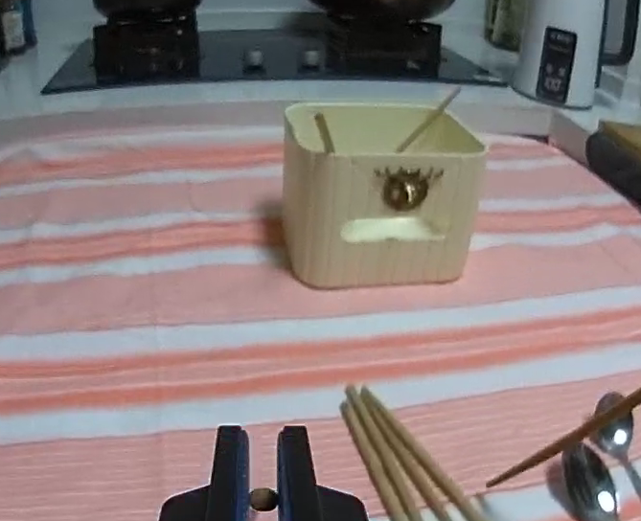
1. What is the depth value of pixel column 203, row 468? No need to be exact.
34 cm
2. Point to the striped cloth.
column 71, row 351
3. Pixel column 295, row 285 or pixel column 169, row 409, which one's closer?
pixel column 169, row 409
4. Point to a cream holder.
column 382, row 195
